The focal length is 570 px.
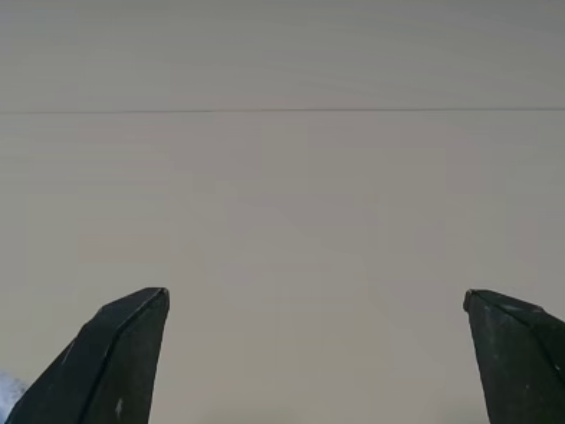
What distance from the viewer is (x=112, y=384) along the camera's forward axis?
90 millimetres

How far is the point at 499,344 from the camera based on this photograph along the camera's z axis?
0.107 metres

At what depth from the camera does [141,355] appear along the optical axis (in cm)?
10.5

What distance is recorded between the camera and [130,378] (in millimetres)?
98

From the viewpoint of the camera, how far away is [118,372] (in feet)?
0.303

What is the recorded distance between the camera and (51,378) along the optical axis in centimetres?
8.4
